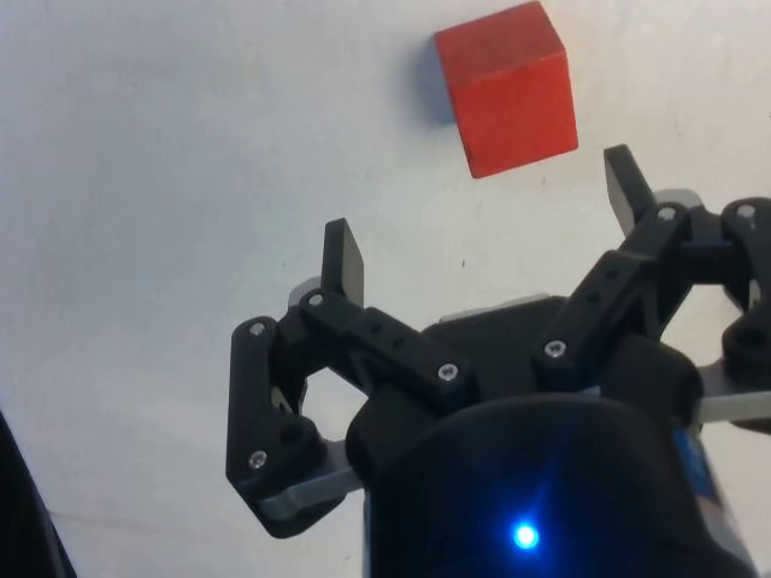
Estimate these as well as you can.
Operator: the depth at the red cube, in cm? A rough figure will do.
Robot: About 30cm.
